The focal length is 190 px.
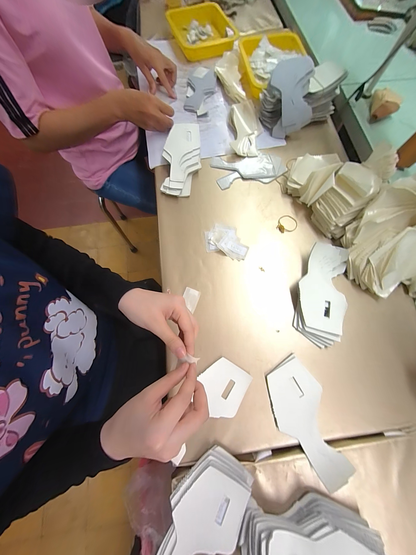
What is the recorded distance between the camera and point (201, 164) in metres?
0.495

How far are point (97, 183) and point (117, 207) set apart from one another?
21.60 inches

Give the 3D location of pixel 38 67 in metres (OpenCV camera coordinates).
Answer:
(-0.378, -0.466, 0.413)

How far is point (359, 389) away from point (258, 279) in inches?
10.83

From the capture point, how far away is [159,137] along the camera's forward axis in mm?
519

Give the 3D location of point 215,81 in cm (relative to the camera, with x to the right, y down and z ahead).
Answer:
(2.4, -59.6, 56.4)

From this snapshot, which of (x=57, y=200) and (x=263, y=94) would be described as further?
(x=57, y=200)

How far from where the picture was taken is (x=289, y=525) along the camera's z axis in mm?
270

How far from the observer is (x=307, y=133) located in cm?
51.3

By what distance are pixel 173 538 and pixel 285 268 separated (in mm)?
486

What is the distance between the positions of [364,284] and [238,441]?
390mm

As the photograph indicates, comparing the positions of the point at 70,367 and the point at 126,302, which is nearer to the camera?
the point at 126,302

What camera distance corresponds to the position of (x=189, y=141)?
1.571ft

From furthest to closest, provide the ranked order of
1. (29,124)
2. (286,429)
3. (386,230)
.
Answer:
(29,124) > (386,230) > (286,429)

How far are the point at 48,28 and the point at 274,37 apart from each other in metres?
0.604

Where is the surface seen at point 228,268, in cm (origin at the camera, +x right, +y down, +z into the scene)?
(4.5, -2.0, 41.7)

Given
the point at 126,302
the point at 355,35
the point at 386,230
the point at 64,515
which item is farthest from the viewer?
the point at 64,515

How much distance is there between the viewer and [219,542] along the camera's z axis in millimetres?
269

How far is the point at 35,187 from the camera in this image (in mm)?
1293

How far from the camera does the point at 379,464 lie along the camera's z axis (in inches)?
12.10

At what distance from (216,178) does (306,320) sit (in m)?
0.400

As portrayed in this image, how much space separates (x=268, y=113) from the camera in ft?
1.653

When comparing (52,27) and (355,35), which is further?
(355,35)
